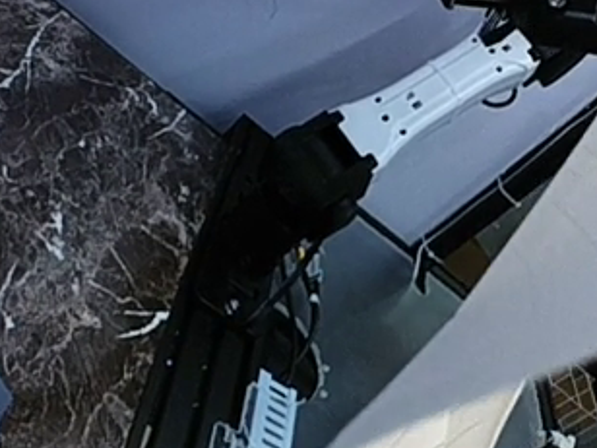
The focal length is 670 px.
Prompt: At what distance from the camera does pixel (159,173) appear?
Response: 0.602 meters

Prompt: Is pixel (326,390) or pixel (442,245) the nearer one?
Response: pixel (326,390)

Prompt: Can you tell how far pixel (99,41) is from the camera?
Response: 0.658 meters

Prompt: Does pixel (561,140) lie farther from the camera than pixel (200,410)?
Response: yes

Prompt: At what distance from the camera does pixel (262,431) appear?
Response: 0.489 meters

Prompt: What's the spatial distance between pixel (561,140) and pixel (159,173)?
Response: 0.460 meters

